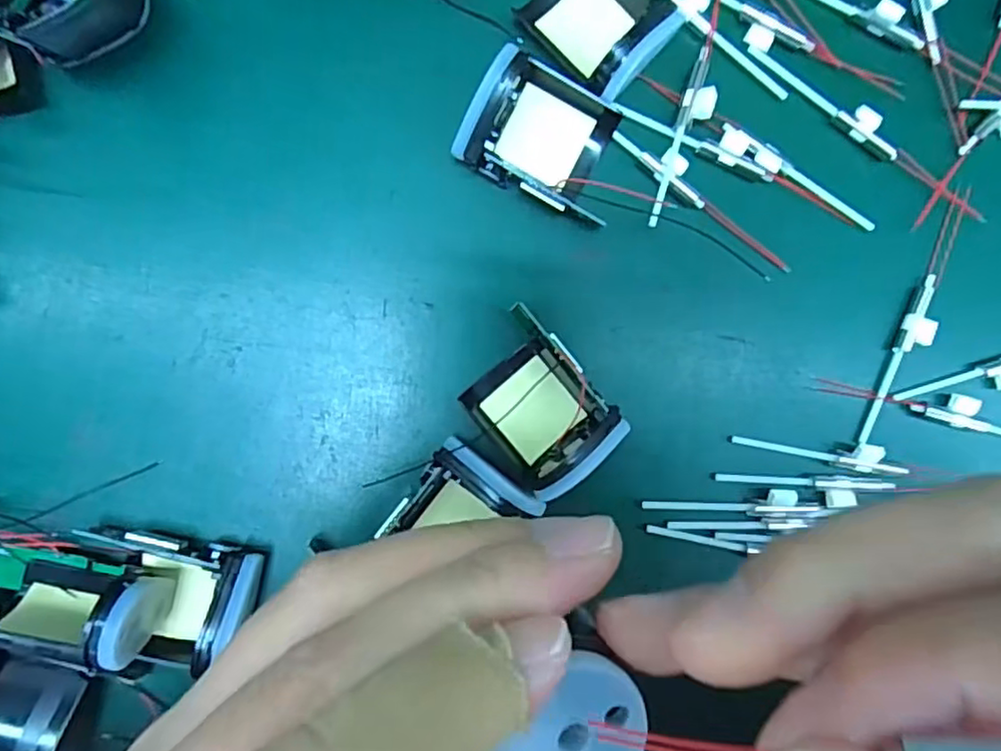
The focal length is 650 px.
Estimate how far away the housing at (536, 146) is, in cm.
19.9
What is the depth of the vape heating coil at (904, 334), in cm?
21.7
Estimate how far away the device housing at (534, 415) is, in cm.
20.4
